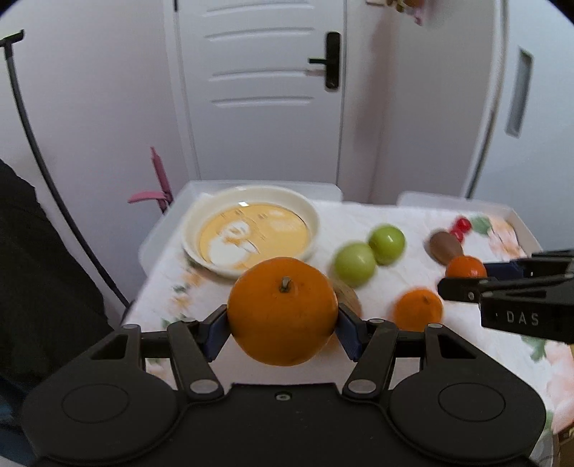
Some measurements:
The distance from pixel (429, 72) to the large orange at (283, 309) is 80 cm.
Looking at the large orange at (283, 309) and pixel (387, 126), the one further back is pixel (387, 126).
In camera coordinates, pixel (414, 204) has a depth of 44 cm.
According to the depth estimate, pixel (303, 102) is 112 cm from the camera.
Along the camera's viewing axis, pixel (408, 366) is 24 cm out.
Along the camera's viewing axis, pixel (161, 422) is 4 cm out.
